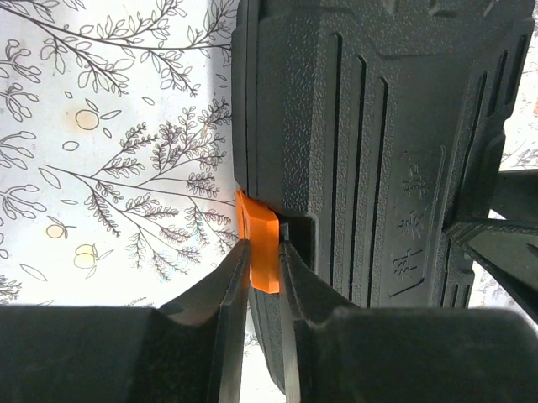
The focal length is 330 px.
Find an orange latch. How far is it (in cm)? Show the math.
Location: (258, 222)
Endpoints: (256, 201), (266, 292)
Apparent span = sqrt((266 - 256)^2 + (292 - 201)^2) = 92 px
Physical span: about 4.0 cm
Depth = focal length * physical span / apparent span = 330 * 4.0 / 92 = 14.3 cm
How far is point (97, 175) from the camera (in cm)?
15.2
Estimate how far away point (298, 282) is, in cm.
9.4
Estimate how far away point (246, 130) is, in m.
0.14
